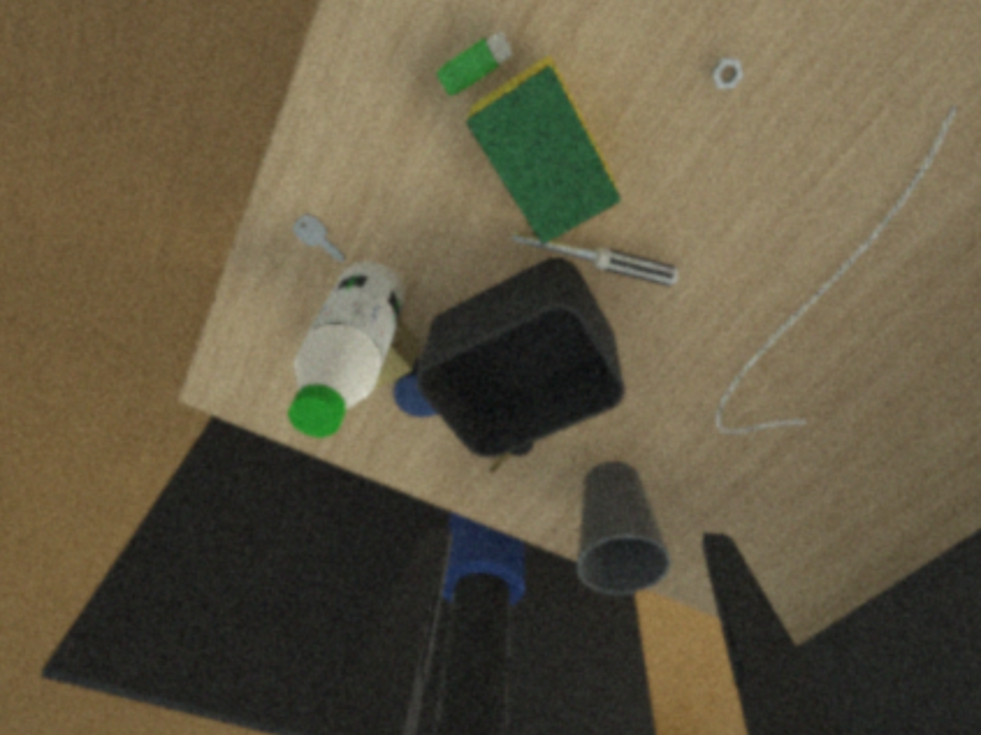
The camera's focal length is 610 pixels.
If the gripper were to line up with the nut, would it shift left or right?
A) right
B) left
A
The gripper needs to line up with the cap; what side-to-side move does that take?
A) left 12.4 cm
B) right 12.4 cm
A
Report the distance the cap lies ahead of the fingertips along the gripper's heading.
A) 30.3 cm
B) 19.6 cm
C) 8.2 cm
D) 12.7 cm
A
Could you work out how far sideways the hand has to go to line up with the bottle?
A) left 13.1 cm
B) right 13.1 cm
A
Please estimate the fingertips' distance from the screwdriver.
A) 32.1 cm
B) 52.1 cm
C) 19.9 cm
A
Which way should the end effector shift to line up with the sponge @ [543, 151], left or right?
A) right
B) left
B
